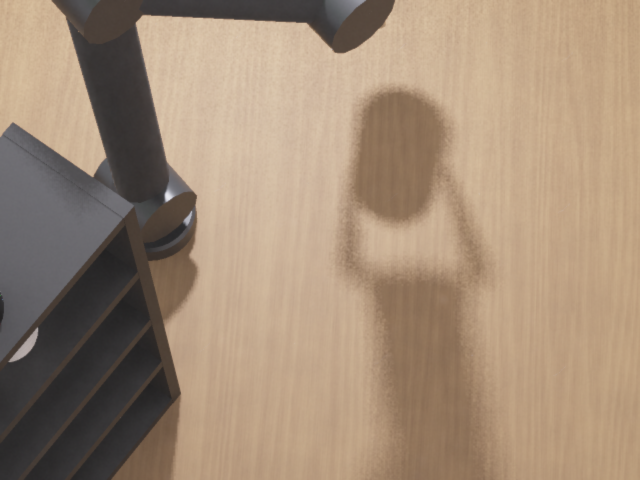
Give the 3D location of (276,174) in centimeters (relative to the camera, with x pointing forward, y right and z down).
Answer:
(249.0, -5.6, -8.5)

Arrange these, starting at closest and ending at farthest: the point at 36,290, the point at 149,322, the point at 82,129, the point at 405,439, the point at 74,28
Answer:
the point at 36,290 → the point at 74,28 → the point at 149,322 → the point at 405,439 → the point at 82,129

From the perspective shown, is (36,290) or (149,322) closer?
(36,290)

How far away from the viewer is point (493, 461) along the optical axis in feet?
7.655

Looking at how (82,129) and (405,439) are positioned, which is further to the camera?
(82,129)

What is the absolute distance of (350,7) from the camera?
2.006 m

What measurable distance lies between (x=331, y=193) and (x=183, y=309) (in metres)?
0.245

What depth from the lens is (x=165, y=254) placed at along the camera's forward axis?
2.431 metres

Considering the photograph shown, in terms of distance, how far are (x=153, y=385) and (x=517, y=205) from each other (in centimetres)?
52.0

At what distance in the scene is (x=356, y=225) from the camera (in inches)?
96.85

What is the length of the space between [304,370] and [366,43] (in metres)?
0.468

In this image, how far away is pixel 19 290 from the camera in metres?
1.826

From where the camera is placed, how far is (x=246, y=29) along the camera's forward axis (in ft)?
8.452

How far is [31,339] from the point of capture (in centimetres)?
190.8

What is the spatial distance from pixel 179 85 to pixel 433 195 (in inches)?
14.54

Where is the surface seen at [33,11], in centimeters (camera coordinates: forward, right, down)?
(259.2, -38.6, -30.8)

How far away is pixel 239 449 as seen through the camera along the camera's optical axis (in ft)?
7.690

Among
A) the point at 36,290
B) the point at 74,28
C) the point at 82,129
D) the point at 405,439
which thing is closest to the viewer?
the point at 36,290

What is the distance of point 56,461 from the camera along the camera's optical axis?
218.3 cm

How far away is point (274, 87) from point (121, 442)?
525 millimetres

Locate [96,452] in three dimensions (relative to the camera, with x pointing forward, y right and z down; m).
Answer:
(2.328, -0.270, 0.257)

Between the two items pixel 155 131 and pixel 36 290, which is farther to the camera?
pixel 155 131

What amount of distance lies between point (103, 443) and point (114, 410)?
139mm
